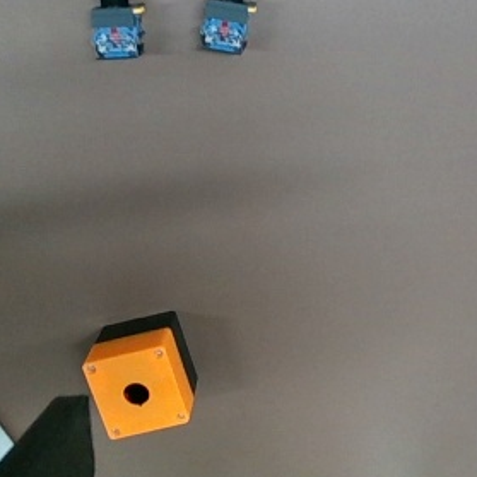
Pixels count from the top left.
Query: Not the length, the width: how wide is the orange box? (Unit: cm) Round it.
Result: Side to side, the width of the orange box is about 9 cm.
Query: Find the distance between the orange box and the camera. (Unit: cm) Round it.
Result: From where the picture was taken, the orange box is about 56 cm away.
